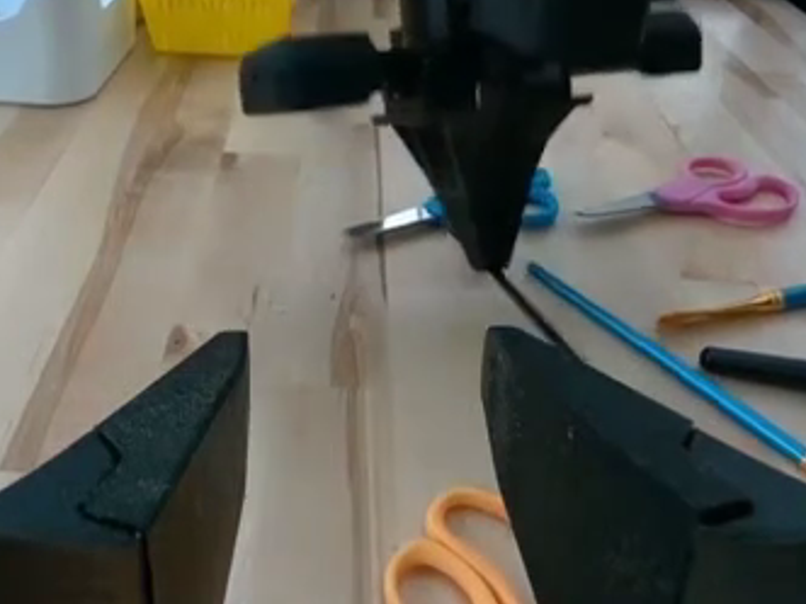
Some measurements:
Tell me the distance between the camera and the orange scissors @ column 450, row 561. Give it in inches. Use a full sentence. From where the picture was taken, the orange scissors @ column 450, row 561 are about 9.1 in away.
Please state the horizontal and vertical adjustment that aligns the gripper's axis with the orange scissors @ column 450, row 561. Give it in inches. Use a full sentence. The lateral and vertical move bringing the gripper in line with the orange scissors @ column 450, row 561 is 1.4 in to the right and 4.6 in down.
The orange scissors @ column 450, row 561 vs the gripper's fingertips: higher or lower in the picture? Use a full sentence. In the picture, the orange scissors @ column 450, row 561 appears lower than the gripper's fingertips.
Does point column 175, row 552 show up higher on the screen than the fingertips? No.
